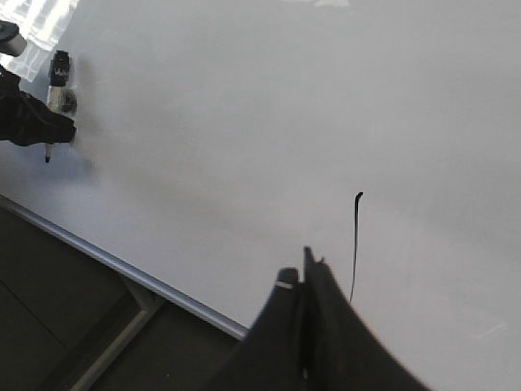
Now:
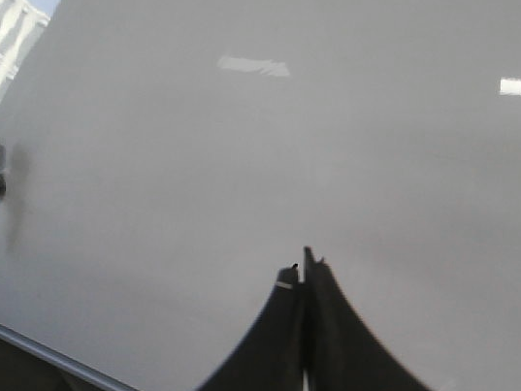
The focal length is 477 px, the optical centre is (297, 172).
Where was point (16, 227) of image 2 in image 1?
[88, 143]
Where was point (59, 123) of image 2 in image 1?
[127, 40]
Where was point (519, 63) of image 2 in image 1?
out of view
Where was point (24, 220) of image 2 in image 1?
[95, 137]
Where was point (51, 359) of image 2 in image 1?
[121, 269]
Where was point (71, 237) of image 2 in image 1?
[139, 155]
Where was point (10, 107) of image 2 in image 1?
[79, 22]
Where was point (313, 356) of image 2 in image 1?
on the gripper
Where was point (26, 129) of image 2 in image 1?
[96, 45]
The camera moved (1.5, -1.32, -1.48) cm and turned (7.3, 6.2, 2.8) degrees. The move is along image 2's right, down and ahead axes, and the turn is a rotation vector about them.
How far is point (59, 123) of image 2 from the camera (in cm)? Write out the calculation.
Match in image 1: (127, 40)
Lens distortion: small
Without the rotation = (127, 40) rotated by (-7.3, -6.2, -2.8) degrees = (67, 109)
Disparity in y = 109 - 123 = -14 px
Pixels from centre = 109 - 172 = -63 px
Depth = (focal length · move down - pixels from centre · move ahead) / disparity = (477 · (-1.32) - (-63) · (-1.48)) / (-14) = (-629.64 - 93.24) / (-14) = -722.88 / (-14) = 51.6 cm
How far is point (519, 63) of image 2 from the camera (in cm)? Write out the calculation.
Match in image 1: out of view, so can't triangulate
Depth ≈ 32.6 cm
